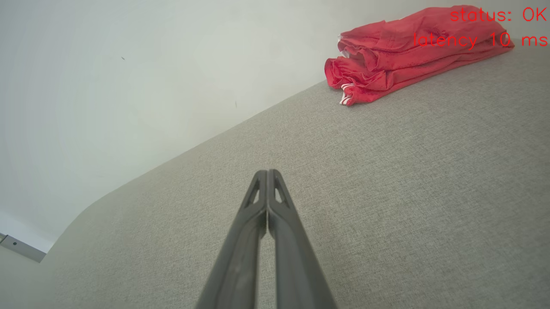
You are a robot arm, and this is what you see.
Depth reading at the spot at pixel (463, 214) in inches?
5.9 in
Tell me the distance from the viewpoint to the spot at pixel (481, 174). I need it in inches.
6.4 in
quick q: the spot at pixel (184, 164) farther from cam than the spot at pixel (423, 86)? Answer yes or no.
Yes
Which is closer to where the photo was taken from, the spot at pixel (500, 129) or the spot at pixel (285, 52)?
The spot at pixel (500, 129)
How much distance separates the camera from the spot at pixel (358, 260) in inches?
6.4 in
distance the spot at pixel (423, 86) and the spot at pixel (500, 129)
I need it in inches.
4.5 in
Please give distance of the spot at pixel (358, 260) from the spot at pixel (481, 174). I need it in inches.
4.7 in
